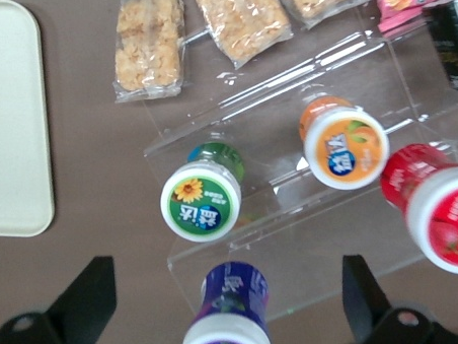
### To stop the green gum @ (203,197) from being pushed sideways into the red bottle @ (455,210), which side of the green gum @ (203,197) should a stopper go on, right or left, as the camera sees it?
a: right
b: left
a

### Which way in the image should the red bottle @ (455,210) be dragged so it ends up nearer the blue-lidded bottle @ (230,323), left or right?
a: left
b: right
a

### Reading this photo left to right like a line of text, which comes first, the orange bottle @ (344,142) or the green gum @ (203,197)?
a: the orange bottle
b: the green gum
b

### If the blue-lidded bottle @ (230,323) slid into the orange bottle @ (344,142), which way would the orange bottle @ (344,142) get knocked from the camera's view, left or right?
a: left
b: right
b

